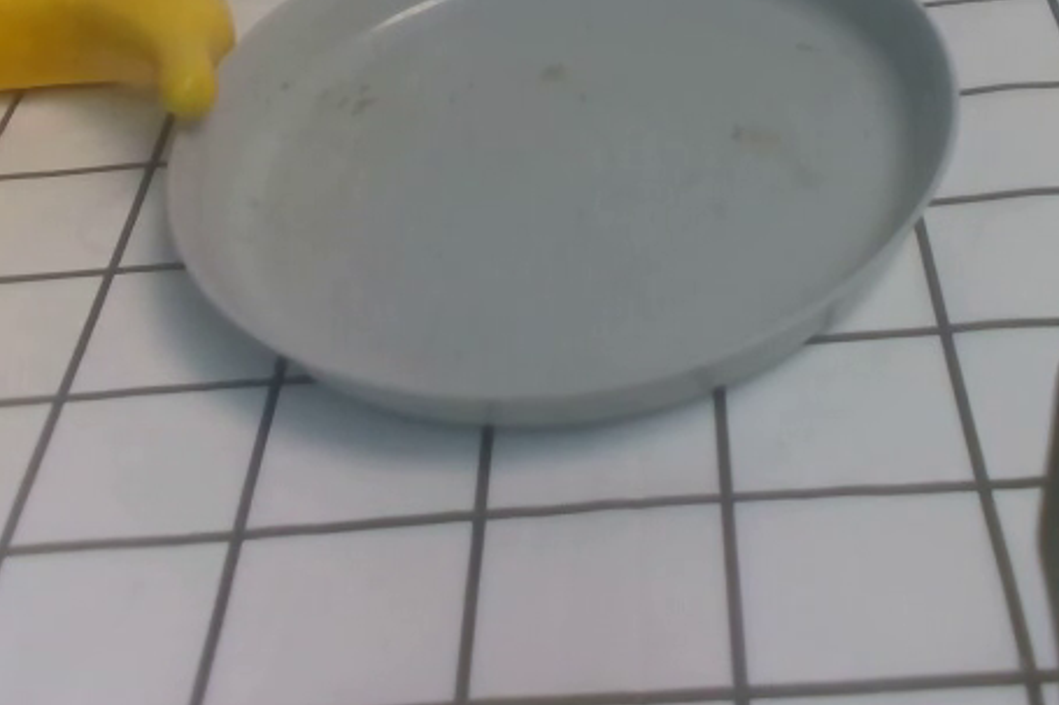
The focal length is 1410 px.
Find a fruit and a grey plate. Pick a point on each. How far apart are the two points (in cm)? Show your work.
Fruit: pixel (52, 17), depth ≈ 38.4 cm
Grey plate: pixel (559, 161), depth ≈ 35.6 cm
Gap across the image ≈ 14.4 cm
Depth gap = 38.4 - 35.6 = 2.8 cm
Straight-line distance = sqrt(gap across the image^2 + depth gap^2) = sqrt(14.4^2 + 2.8^2) = 14.7 cm
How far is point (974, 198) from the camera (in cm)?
33.1
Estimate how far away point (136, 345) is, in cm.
32.9
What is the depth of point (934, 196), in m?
0.333
